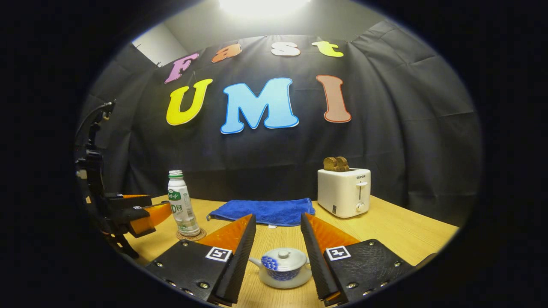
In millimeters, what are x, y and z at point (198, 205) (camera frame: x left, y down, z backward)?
(379, 270, -569)

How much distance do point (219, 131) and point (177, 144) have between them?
0.988 ft

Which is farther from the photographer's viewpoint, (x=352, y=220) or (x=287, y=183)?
(x=287, y=183)

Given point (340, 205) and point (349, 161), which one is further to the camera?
point (349, 161)

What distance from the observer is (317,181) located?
624 millimetres

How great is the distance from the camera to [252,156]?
2.097 ft

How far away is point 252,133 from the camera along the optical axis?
0.640 meters

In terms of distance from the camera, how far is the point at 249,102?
2.107ft

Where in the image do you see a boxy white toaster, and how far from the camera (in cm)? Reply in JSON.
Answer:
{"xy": [343, 192], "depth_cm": 36.3}

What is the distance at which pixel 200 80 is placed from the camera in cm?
66.2

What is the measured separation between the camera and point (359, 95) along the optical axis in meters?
0.622

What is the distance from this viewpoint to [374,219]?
303 mm

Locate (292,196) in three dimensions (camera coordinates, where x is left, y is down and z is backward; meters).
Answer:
(-0.085, 0.209, -0.630)

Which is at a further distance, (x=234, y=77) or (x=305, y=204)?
(x=234, y=77)

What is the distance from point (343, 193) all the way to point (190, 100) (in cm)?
93.6

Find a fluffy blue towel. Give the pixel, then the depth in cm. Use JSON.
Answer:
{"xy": [263, 211], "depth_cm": 45.1}

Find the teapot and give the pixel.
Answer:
[283,267]

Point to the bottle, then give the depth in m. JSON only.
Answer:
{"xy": [182, 204], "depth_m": 0.264}

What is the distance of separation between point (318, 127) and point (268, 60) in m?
0.581

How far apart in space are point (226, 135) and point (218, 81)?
0.420 metres

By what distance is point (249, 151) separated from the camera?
0.640 m
